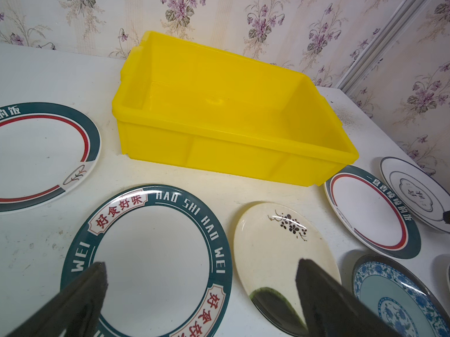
From the cream plate at (277, 238), the spot where the lettered teal-rimmed plate at (368, 208) is lies, in the camera's frame, 8.4 inches to the right, 0.8 inches up and 3.6 inches forward.
toward the yellow plastic bin at (211, 109), the camera-relative depth direction for the cream plate at (277, 238): farther
In image terms, the vertical direction the lettered teal-rimmed plate at (368, 208) must move to reach the yellow plastic bin at (211, 109) is up.
